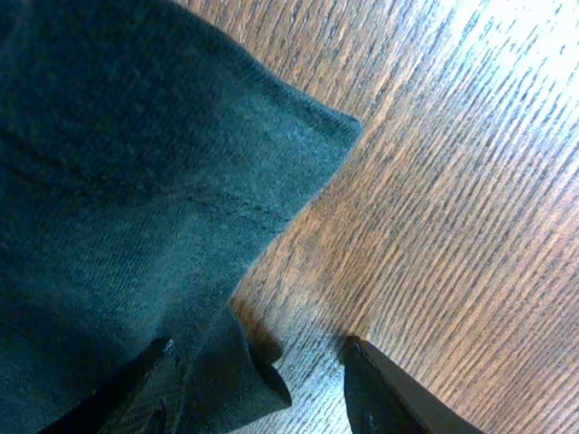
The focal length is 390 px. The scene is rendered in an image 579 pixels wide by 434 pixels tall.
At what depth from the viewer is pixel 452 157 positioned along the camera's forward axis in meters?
0.078

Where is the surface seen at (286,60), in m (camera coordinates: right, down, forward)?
(-0.001, -0.027, 0.068)

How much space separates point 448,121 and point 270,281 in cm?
4.9

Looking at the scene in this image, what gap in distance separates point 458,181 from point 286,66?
4.1 centimetres

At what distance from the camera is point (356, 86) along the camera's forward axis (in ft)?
0.232

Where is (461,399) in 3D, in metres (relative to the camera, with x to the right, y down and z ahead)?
(0.046, 0.049, 0.108)

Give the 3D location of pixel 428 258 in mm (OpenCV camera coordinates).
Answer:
(30, 9, 88)

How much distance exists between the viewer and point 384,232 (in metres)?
0.084

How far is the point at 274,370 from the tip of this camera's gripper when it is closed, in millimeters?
8

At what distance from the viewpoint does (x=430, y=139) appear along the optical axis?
0.076 m

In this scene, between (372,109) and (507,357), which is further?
(507,357)

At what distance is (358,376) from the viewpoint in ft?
0.280

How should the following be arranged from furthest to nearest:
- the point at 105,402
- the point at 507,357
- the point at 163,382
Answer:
the point at 507,357, the point at 163,382, the point at 105,402

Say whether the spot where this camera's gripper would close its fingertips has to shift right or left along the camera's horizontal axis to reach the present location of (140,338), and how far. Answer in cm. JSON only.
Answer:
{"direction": "left", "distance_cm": 3.0}

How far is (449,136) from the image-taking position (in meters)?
0.076

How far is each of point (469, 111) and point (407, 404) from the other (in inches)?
2.06

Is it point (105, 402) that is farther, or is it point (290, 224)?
point (290, 224)

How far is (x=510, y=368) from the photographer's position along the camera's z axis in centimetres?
10.4

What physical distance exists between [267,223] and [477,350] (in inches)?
2.48

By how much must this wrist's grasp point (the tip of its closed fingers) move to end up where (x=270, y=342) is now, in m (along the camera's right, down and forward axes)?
(0.003, -0.003, 0.003)

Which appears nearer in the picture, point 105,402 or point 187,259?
point 105,402

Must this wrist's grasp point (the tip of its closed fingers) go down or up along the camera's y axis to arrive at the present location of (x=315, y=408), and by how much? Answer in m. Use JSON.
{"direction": "down", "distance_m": 0.018}

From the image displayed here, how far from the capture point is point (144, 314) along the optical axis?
9.1 centimetres

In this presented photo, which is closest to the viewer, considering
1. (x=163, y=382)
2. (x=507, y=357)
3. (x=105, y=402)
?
(x=105, y=402)

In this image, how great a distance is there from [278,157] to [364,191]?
1.9cm

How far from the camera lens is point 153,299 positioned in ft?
0.296
